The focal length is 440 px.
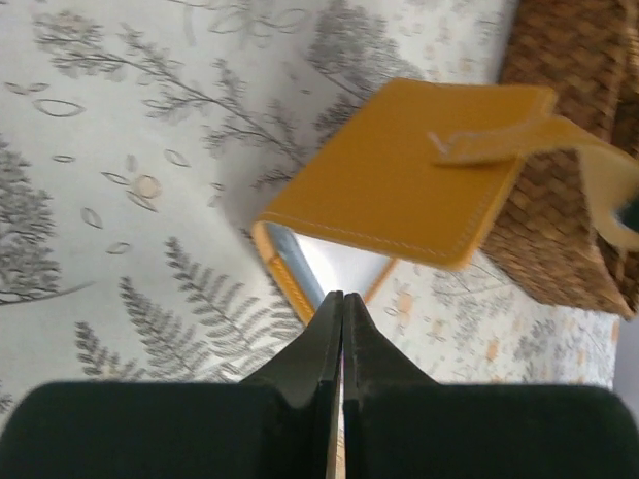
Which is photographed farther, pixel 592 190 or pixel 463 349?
pixel 463 349

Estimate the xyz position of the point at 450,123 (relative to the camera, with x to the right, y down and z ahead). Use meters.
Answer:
(0.049, -0.043, 0.162)

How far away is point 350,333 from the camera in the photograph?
10.3cm

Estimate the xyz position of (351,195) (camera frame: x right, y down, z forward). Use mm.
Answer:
(11, -15, 146)

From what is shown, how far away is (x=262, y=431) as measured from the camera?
0.104 feet

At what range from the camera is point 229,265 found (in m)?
0.170

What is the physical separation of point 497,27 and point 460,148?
0.215m

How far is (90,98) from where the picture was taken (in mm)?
134

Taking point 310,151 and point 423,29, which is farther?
point 423,29

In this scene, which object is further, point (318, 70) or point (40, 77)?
point (318, 70)

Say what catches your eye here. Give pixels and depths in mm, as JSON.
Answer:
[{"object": "holder", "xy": [396, 187], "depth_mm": 142}]

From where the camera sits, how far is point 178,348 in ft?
0.520

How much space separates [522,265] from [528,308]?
0.340 ft

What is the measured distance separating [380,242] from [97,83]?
0.096m

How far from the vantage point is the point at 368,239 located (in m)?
0.129

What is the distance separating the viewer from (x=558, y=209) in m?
0.247

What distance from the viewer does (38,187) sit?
127 mm

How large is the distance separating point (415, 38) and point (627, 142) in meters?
0.203
